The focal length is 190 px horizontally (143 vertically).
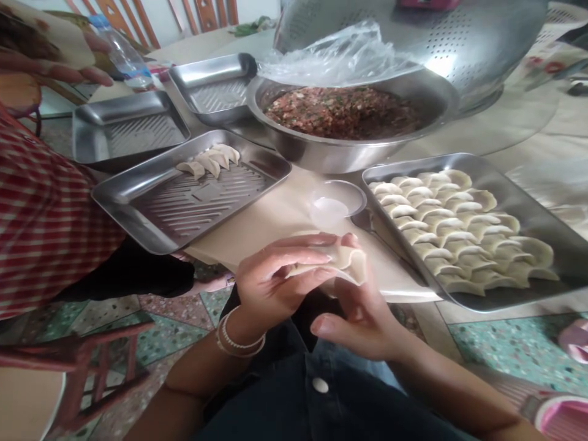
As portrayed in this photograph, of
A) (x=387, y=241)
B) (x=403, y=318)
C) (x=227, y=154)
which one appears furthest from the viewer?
(x=403, y=318)

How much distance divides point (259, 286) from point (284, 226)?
0.517 ft

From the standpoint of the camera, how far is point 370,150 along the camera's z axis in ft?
0.952

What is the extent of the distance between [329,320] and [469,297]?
8.69 inches

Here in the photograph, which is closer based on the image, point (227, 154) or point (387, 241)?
point (387, 241)

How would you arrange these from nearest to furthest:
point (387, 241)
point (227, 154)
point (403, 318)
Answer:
point (387, 241), point (227, 154), point (403, 318)

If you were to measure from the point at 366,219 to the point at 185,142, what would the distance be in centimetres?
33.9

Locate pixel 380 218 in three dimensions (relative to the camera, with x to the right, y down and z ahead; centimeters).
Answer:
(12.4, -0.3, 29.4)

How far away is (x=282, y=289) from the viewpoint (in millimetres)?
150

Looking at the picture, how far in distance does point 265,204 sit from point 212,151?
16.9 centimetres

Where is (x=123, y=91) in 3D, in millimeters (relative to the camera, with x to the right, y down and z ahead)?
(-392, -392, 404)

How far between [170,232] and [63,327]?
1280 millimetres

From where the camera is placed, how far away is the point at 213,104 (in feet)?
1.296

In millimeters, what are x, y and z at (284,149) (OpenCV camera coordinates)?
(-15, -139, 284)

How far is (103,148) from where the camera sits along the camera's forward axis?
33.8cm

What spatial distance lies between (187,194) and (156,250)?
0.461 ft

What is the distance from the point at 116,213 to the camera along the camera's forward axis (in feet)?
0.823

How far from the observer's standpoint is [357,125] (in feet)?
1.028

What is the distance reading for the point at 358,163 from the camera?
0.315m

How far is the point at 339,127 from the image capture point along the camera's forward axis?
0.996ft

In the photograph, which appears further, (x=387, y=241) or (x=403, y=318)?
(x=403, y=318)

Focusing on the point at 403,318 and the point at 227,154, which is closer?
the point at 227,154

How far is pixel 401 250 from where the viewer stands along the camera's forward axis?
275 mm
